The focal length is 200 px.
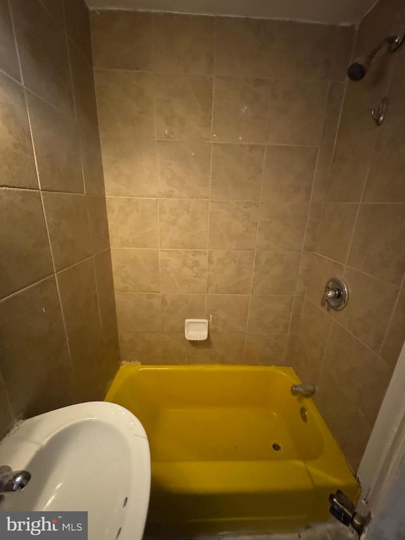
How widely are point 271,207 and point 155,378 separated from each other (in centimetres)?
120

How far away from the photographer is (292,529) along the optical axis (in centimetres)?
82

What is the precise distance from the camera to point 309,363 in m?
1.10

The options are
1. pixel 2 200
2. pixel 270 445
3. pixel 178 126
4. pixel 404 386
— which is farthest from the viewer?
pixel 270 445

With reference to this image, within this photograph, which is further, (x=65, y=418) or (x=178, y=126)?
(x=178, y=126)

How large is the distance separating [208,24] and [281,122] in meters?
0.49

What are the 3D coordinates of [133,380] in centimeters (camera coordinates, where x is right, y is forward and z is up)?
(-41, 121, -66)

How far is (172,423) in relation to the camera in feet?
4.04

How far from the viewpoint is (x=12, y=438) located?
0.49 metres

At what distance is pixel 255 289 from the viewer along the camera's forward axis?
116 centimetres

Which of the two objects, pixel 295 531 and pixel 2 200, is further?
pixel 295 531

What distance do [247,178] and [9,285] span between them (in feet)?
3.26

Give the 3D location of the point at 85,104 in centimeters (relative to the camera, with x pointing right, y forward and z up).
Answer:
(-47, 81, 66)

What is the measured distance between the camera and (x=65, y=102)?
2.26 ft

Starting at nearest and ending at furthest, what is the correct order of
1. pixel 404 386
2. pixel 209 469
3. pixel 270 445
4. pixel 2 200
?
pixel 2 200
pixel 404 386
pixel 209 469
pixel 270 445

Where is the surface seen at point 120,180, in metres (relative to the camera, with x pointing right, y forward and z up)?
(-0.40, 0.99, 0.44)

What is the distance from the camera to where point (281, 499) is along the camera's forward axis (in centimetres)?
75

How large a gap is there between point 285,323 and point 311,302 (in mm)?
205

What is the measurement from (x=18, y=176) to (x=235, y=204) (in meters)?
0.83

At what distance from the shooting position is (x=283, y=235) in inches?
42.8

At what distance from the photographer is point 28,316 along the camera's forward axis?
0.54 metres

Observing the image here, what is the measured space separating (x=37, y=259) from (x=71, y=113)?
554 mm
